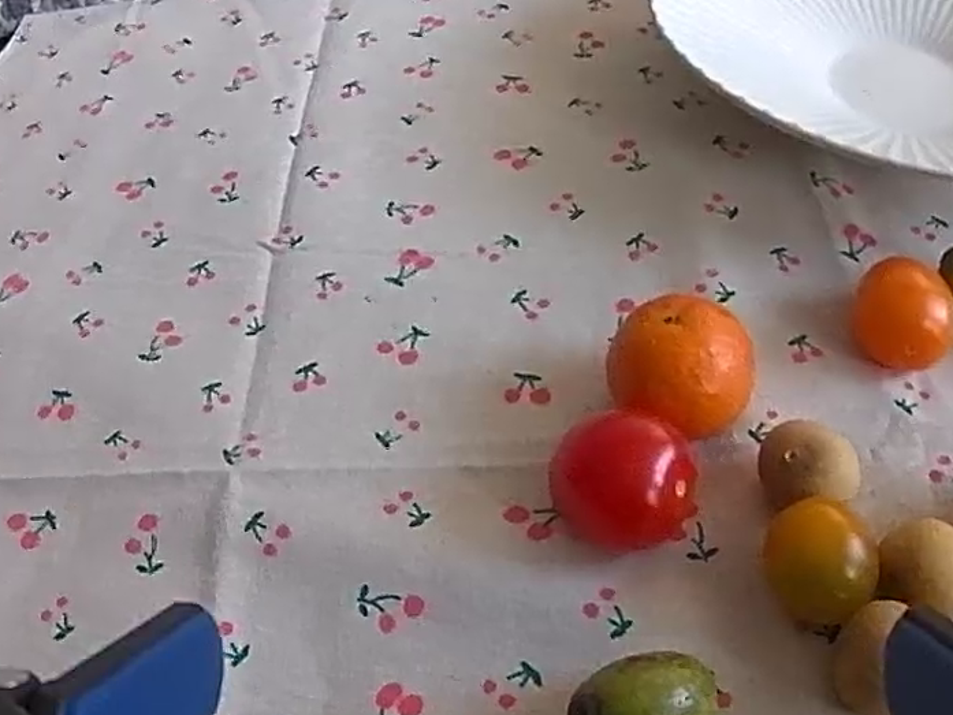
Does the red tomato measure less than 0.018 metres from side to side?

No

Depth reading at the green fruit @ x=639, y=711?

~0.218 metres

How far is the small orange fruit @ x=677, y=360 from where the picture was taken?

~0.271 metres

